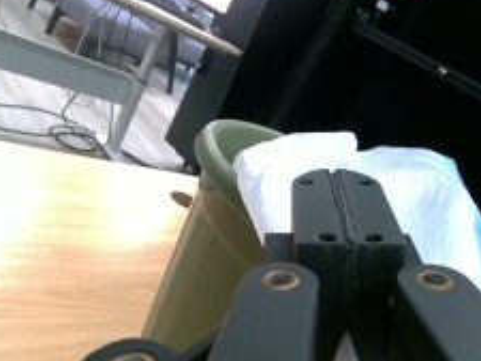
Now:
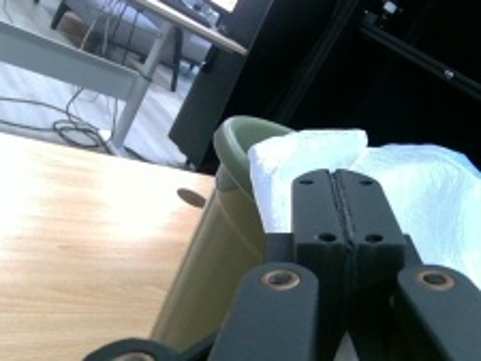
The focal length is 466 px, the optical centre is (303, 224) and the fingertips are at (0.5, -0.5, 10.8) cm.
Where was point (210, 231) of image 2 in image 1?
[193, 233]
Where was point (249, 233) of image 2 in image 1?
[229, 236]
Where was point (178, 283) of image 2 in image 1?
[165, 284]
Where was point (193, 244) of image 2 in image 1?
[179, 246]
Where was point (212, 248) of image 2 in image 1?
[196, 250]
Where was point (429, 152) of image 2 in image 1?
[418, 158]
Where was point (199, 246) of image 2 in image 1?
[184, 248]
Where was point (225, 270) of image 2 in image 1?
[207, 271]
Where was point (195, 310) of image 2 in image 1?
[181, 312]
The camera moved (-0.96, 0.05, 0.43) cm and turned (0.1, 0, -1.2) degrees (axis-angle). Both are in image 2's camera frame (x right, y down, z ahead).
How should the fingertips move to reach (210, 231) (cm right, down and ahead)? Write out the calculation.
In image 1: (193, 233)
Lens distortion: small
With the camera's turn undone = (193, 233) rotated by (-0.1, 0, 1.2) degrees = (193, 232)
Shift in x = 193 - 210 = -17 px
Pixels from centre = 193 - 303 = -110 px
Depth = (focal length · move right - pixels from centre · move ahead) / shift = (466 · (-0.96) - (-110) · 0.43) / (-17) = (-447.36 - (-47.3)) / (-17) = -400.06 / (-17) = 23.5 cm
Right of the camera = (x - centre x) · depth / focal length = (210 - 303) · 23.5 / 466 = -4.7 cm
Down from the camera = (y - centre y) · depth / focal length = (231 - 224) · 23.5 / 466 = 0.4 cm
From the fingertips = (right, down, depth) - fingertips = (-4.7, 0.4, 23.5) - (0.5, -0.5, 10.8) = (-5.2, 0.9, 12.7) cm
Would the fingertips close on that exact spot? no
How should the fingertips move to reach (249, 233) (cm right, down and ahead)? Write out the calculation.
In image 1: (229, 236)
Lens distortion: small
With the camera's turn undone = (229, 236) rotated by (-0.1, 0, 1.2) degrees = (229, 235)
Shift in x = 229 - 249 = -20 px
Pixels from centre = 229 - 303 = -74 px
Depth = (focal length · move right - pixels from centre · move ahead) / shift = (466 · (-0.96) - (-74) · 0.43) / (-20) = (-447.36 - (-31.82)) / (-20) = -415.54 / (-20) = 20.8 cm
Right of the camera = (x - centre x) · depth / focal length = (249 - 303) · 20.8 / 466 = -2.4 cm
Down from the camera = (y - centre y) · depth / focal length = (233 - 224) · 20.8 / 466 = 0.4 cm
From the fingertips = (right, down, depth) - fingertips = (-2.4, 0.4, 20.8) - (0.5, -0.5, 10.8) = (-2.9, 0.9, 10.0) cm
Would the fingertips close on that exact spot? no
